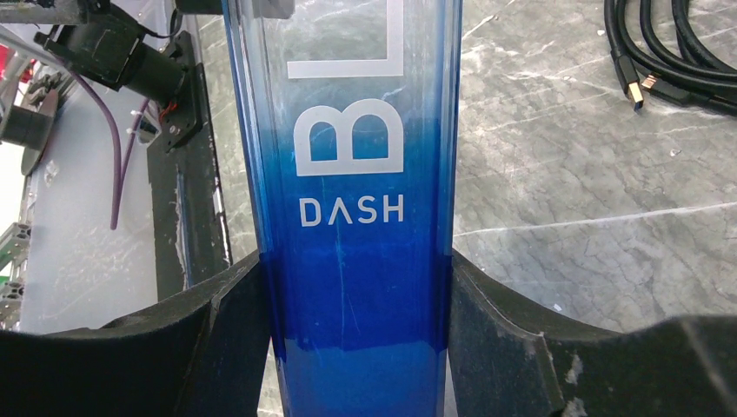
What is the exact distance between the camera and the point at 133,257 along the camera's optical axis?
477mm

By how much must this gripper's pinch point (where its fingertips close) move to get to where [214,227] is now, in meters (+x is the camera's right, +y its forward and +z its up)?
(-0.169, 0.258, -0.003)

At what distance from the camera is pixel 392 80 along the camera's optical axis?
0.098m

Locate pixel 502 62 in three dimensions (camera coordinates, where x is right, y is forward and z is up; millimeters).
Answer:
(94, 277, 107)

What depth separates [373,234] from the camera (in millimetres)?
109

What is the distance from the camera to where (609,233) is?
0.698ft

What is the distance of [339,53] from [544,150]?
0.627 ft

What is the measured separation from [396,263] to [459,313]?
0.074 feet

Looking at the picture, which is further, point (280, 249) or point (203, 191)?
point (203, 191)

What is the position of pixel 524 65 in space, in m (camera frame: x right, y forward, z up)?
(0.106, 0.267, 0.101)

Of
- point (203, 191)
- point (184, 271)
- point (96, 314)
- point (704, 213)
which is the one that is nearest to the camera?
point (704, 213)

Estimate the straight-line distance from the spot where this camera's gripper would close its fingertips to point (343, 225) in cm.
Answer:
4.4

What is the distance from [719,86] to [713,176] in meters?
0.046

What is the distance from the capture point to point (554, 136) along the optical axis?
243 millimetres

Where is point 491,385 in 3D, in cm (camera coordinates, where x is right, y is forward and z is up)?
(2.4, 7.8, -3.7)

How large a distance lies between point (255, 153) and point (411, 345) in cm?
7.5

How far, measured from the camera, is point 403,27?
94mm

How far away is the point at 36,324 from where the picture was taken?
1.911ft

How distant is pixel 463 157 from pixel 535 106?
5.8 cm

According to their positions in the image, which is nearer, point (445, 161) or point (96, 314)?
point (445, 161)

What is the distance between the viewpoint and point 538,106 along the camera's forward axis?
10.00 inches

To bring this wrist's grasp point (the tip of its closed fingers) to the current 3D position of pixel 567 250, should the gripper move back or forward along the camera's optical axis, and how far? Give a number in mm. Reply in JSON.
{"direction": "forward", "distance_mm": 72}

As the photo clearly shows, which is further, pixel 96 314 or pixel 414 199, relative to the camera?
pixel 96 314

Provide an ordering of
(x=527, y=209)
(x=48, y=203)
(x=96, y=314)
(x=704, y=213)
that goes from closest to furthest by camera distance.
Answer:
(x=704, y=213) < (x=527, y=209) < (x=96, y=314) < (x=48, y=203)

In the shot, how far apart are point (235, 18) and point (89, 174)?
696mm

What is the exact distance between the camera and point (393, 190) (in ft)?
0.349

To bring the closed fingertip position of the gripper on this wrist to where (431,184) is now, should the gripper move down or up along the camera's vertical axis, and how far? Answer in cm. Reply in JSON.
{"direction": "up", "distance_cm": 2.5}
